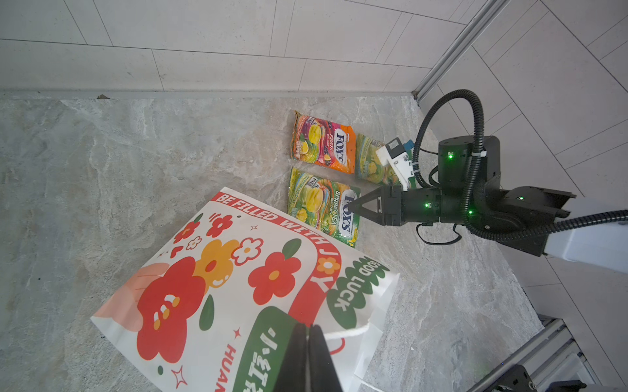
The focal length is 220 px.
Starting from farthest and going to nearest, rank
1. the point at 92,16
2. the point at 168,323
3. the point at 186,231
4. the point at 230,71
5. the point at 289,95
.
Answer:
the point at 289,95, the point at 230,71, the point at 92,16, the point at 186,231, the point at 168,323

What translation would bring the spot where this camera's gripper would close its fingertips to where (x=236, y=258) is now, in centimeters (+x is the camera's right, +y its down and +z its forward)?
(-6.7, -0.4, 12.6)

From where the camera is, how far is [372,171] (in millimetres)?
541

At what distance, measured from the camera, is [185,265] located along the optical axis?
23.2 centimetres

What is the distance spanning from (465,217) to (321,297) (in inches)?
10.17

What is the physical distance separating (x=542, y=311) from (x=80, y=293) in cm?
102.1

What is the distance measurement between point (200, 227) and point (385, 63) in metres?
0.67

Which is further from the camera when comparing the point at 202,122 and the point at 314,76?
the point at 314,76

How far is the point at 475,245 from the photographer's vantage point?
22.50 inches

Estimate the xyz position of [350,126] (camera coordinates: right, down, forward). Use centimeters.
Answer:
(12.0, -19.9, 56.5)

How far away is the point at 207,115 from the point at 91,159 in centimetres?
22.0

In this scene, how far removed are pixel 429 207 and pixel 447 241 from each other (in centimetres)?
25.9

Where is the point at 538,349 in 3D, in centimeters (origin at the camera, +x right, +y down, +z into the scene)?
(53.9, 29.9, 49.9)

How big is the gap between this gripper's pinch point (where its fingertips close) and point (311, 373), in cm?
3.1

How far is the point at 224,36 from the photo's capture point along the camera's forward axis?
44.4cm

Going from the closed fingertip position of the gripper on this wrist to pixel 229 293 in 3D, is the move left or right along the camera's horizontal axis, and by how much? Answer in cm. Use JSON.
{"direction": "left", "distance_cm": 6.4}

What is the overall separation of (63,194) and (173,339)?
35.6 centimetres

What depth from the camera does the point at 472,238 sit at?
0.58 metres

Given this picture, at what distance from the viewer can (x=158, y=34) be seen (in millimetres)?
406

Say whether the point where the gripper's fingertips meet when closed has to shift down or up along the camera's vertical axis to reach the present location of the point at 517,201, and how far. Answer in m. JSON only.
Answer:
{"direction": "up", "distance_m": 0.060}

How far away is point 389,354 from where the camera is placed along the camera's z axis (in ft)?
1.33

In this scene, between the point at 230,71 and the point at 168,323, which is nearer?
the point at 168,323

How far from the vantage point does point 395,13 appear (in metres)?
0.52

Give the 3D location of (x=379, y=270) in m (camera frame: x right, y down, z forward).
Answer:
(0.068, 0.052, 0.195)

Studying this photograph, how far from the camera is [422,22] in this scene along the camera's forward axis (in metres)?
0.56

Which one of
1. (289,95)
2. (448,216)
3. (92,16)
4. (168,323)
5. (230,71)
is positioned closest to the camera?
(168,323)
